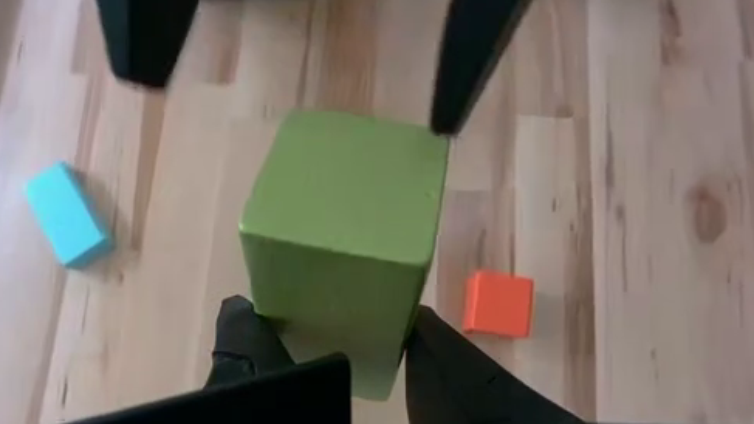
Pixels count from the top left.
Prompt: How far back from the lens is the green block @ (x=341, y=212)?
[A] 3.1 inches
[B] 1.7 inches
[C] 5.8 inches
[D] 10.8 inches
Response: A

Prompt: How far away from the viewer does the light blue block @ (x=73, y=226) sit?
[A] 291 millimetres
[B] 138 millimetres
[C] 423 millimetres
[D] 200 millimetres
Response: A

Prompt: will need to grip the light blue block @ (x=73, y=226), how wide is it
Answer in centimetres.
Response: 3.1 centimetres

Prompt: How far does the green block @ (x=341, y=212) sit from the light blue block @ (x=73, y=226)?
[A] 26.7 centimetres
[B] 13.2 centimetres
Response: A

